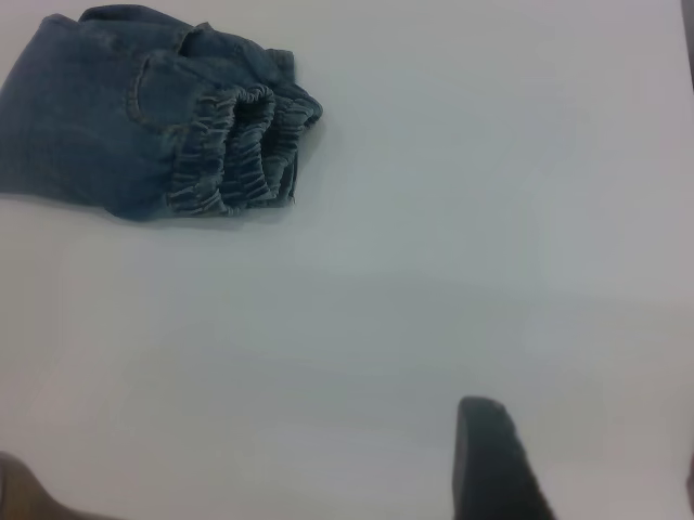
> If I'm looking through this camera, how far away is the point at x=287, y=148? Report lengths in centimetres. Digits only.
52.7
> the camera and the point at x=466, y=177 more than 24 cm apart? True or false?
true
> how far away is the point at x=427, y=105 from the camera in this shot
Report lengths in centimetres. Digits only.
55.9
> Please report the distance between the lens and the point at x=117, y=432. Report lengths in centimetres. Digits only.
41.9
> Can you tell how far the point at x=633, y=140 is from the camera? Report lengths in centimetres. Digits only.
52.5
> What's the camera's distance to the point at x=644, y=220? Report lengths in centimetres. Digits only.
48.4
